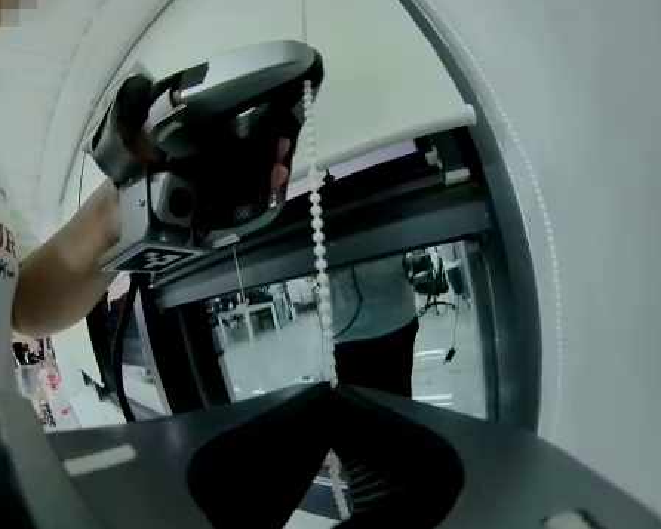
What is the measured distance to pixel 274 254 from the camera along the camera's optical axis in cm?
39.1

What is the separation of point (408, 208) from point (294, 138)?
0.210m

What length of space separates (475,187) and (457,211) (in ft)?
0.136

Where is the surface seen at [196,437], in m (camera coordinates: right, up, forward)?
(-0.034, -0.043, 0.042)

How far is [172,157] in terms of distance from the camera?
0.401ft

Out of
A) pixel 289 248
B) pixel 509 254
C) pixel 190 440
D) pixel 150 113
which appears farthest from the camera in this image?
pixel 289 248

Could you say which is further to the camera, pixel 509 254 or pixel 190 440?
pixel 509 254

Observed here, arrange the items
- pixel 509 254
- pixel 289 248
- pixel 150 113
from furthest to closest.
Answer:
pixel 289 248 > pixel 509 254 > pixel 150 113

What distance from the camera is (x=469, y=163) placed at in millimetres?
254

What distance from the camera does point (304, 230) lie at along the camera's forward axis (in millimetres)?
363

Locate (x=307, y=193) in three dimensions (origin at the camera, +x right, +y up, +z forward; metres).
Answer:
(-0.037, 0.116, 0.356)

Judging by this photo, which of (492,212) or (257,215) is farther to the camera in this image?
(492,212)

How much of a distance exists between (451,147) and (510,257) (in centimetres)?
16.1

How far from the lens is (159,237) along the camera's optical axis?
0.373ft

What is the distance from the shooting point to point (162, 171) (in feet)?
0.369

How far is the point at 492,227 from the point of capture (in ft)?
0.822

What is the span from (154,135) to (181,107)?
0.027m

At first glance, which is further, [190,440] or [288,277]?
[288,277]

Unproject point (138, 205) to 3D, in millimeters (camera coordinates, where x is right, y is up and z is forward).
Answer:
(-110, 36, 106)

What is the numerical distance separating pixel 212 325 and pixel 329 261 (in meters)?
0.620

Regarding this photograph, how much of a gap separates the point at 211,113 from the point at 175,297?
577mm

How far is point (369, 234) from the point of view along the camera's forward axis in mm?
325

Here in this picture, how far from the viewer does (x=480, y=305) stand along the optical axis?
37.1 cm
